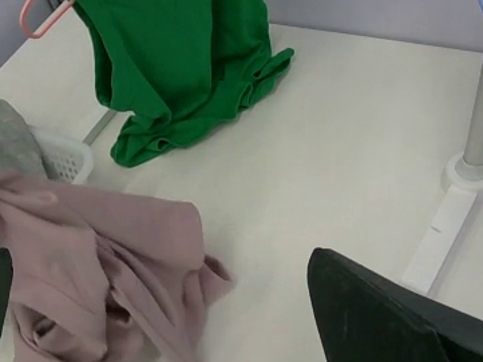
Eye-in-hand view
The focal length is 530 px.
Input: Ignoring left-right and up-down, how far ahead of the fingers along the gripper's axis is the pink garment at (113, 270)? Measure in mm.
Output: Looks like 150 millimeters.
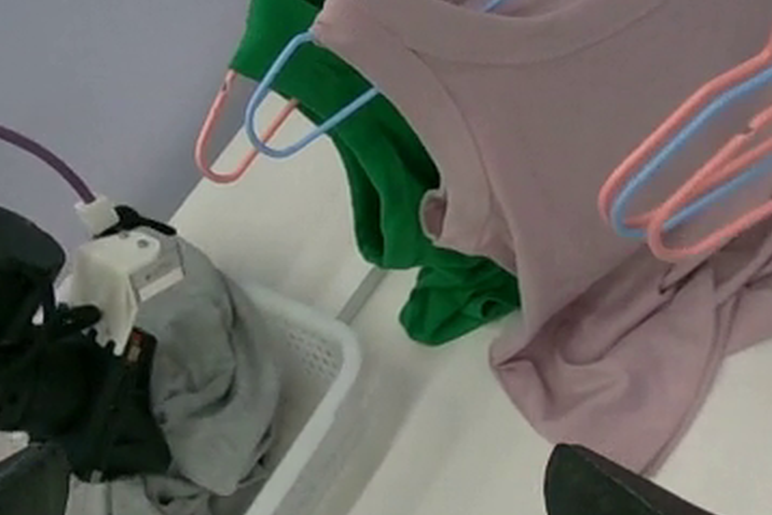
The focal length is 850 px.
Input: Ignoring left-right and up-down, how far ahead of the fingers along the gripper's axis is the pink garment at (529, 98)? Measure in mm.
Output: Looks like 286 millimeters.
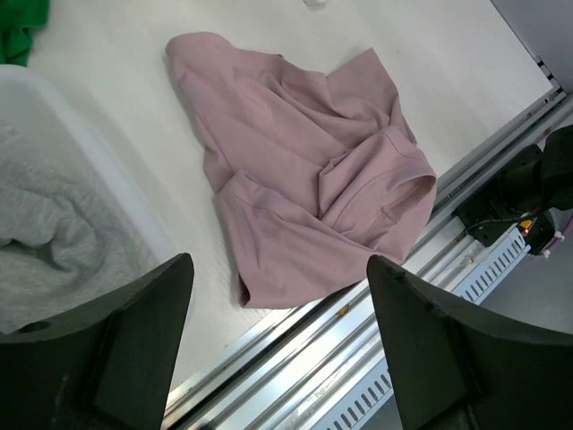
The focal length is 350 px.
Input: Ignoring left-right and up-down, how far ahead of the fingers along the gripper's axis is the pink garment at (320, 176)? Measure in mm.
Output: Looks like 226 millimeters.
